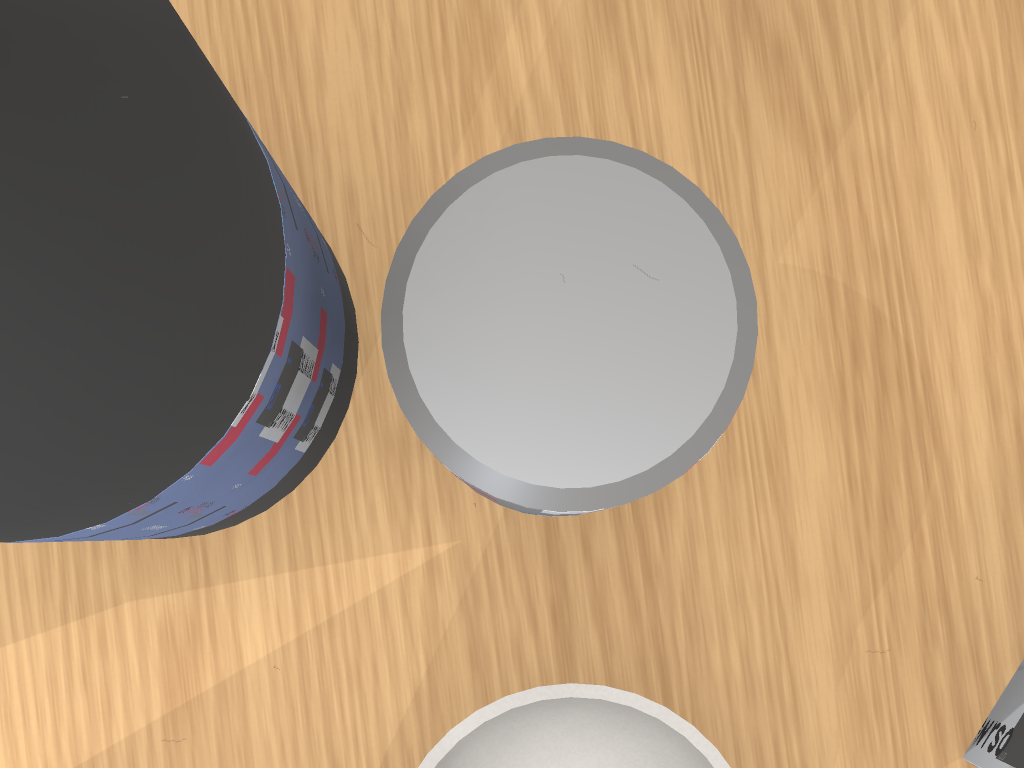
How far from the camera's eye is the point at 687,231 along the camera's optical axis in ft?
1.20

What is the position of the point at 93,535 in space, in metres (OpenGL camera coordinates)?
(-0.070, -0.025, -0.353)

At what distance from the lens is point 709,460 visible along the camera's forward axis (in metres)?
0.48

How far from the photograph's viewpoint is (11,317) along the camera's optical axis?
0.23 metres

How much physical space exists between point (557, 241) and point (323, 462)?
0.14m

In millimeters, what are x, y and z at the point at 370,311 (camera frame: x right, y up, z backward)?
(-33, 17, -488)

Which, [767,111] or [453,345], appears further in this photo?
[767,111]

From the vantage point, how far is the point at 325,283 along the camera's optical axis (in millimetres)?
406

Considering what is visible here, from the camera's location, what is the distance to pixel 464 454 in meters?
0.36

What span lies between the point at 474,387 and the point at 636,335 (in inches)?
1.16

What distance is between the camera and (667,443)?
0.36 metres

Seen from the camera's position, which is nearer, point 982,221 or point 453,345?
point 453,345

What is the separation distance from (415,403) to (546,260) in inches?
1.32

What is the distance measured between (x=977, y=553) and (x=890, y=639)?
0.03 m

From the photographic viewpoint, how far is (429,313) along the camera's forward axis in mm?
365

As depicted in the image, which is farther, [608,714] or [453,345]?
[608,714]

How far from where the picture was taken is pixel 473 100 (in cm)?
49.1

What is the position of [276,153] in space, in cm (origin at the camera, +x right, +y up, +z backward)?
(-5.5, 5.4, -49.0)

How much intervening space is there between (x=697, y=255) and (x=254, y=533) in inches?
6.30

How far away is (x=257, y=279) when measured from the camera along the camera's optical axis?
0.30 metres

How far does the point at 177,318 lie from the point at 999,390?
279 millimetres
